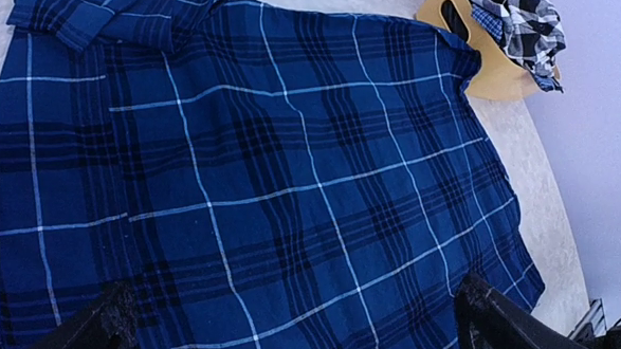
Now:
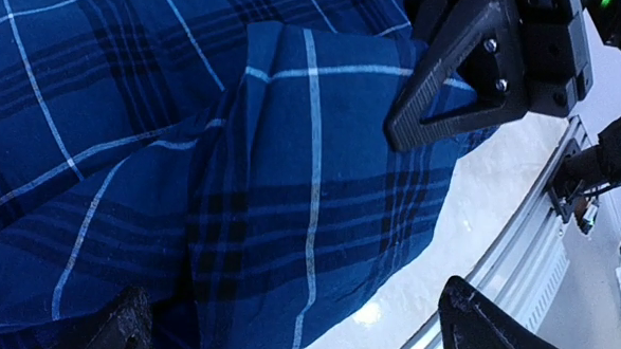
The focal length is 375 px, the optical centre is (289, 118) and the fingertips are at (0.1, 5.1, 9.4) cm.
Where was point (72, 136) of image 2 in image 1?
[258, 321]
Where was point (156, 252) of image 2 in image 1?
out of view
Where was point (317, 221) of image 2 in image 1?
out of view
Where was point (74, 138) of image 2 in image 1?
[259, 321]
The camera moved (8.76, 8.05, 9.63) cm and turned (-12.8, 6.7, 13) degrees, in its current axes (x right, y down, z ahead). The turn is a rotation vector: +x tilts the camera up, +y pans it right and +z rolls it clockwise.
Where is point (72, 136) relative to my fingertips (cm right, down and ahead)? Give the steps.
In image 1: (258, 321)
Lens distortion: too large to triangulate
Depth by eye ≈ 16.6 cm
Right of the camera ≈ -10.9 cm
Down from the camera ≈ 0.9 cm
From the fingertips = (right, down, depth) - fingertips = (-10.9, 0.9, 16.6) - (0.1, 5.1, 9.4) = (-11.0, -4.2, 7.2) cm
Is that point where the fingertips would close? no
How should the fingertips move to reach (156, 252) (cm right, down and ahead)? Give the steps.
In image 1: out of view, so can't triangulate
Depth by eye ≈ 13.5 cm
Right of the camera ≈ -5.3 cm
Down from the camera ≈ 5.3 cm
From the fingertips = (right, down, depth) - fingertips = (-5.3, 5.3, 13.5) - (0.1, 5.1, 9.4) = (-5.4, 0.2, 4.1) cm
Is that point where the fingertips would close? no
